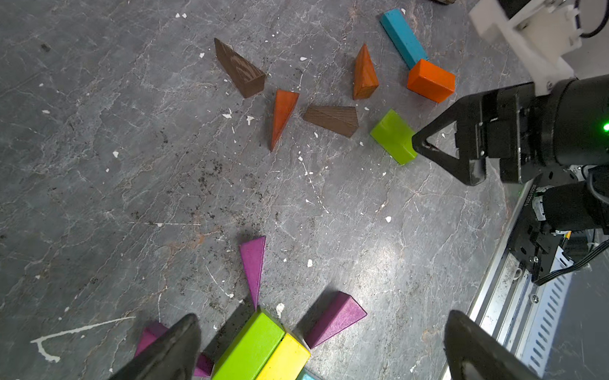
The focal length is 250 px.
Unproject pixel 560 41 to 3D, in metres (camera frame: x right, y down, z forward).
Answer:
(0.194, -0.105, 0.171)

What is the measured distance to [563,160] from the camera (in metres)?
0.165

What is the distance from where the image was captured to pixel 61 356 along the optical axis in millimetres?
212

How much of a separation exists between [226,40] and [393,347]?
1.274 feet

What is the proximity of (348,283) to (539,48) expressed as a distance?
0.260 metres

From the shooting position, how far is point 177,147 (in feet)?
0.877

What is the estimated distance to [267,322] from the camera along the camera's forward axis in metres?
0.221

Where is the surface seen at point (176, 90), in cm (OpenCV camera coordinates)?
(-13.8, -10.1, 28.0)

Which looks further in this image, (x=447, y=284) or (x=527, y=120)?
(x=447, y=284)

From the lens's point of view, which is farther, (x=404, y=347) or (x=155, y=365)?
(x=404, y=347)

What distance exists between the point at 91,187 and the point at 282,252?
7.32 inches

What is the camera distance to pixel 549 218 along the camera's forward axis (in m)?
0.334

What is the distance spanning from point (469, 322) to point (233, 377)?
202 mm

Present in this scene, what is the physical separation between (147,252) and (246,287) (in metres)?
0.096

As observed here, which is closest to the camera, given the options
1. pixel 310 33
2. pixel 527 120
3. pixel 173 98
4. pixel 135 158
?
pixel 527 120

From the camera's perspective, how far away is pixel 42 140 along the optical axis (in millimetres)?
243

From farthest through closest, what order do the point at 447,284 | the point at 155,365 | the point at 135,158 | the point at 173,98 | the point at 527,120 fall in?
the point at 447,284
the point at 173,98
the point at 135,158
the point at 527,120
the point at 155,365

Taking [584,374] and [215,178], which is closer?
[215,178]

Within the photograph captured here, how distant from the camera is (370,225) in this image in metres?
0.294

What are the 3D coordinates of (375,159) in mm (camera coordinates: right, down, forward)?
(94, -37, 317)

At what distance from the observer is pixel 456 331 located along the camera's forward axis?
78mm

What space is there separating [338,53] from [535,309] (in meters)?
0.432

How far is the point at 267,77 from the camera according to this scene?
1.013ft
